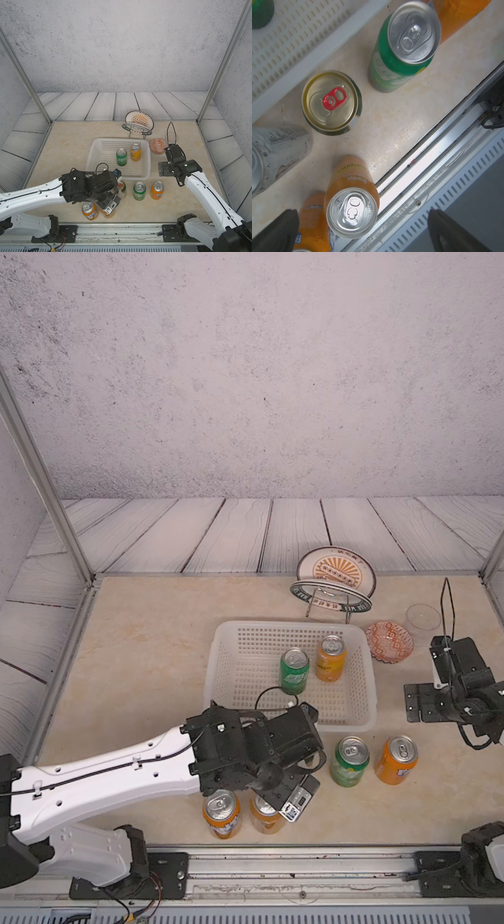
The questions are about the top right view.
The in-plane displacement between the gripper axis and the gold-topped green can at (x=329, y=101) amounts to 0.027 metres to the left and 0.051 metres up.
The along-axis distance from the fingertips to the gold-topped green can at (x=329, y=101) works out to 0.071 metres.
